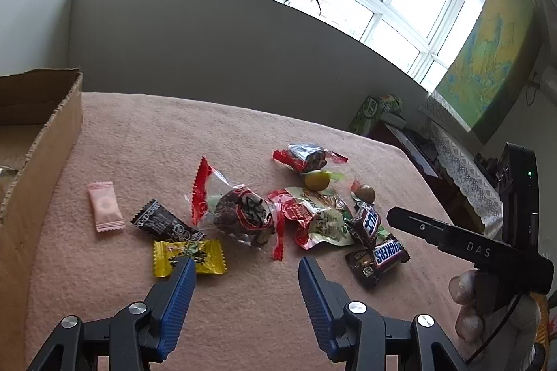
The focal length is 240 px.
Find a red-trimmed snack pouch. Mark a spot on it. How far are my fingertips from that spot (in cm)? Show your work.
Where the fingertips would meet: at (246, 262), depth ≈ 13.1 cm
Red-trimmed snack pouch: at (235, 209), depth ≈ 16.6 cm
Ahead = object depth − fingertip depth = 16.6 − 13.1 = 3.5 cm
Right of the fingertips ≈ -0.8 cm
Down from the fingertips ≈ -2.7 cm
Total distance = √(ahead² + right² + down²) = √(3.5² + (-0.8)² + (-2.7)²) = 4.5 cm
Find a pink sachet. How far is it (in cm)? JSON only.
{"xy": [108, 218], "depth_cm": 15.3}
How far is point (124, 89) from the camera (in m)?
0.62
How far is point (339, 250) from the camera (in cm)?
21.3
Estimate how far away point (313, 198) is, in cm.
23.8
